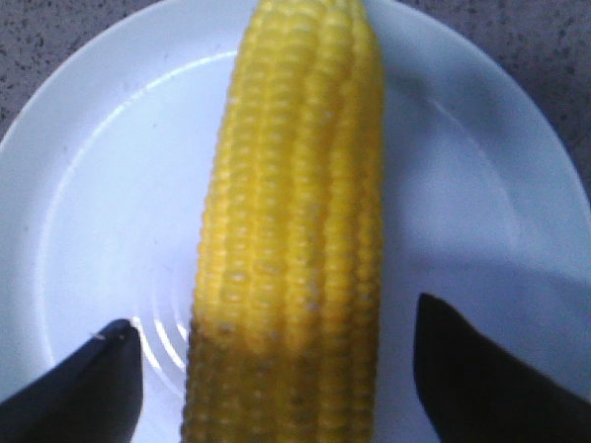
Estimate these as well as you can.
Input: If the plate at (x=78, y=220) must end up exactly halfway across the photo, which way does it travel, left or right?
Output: right
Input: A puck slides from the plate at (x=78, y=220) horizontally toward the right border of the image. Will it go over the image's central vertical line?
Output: yes
